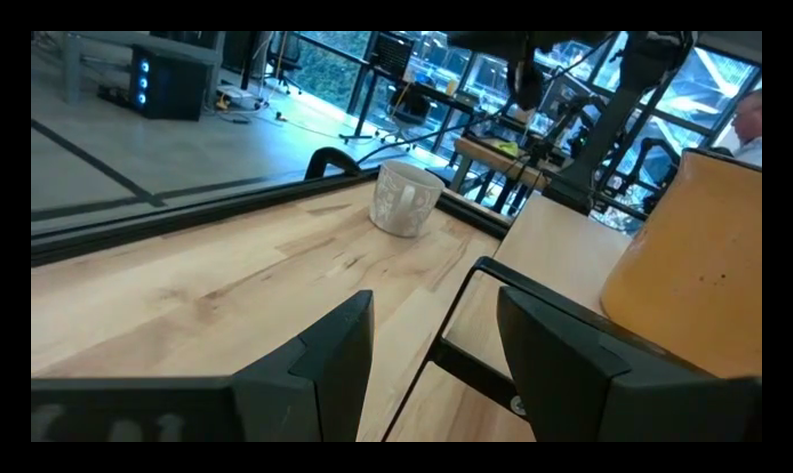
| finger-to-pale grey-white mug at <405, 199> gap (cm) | 43.2 |
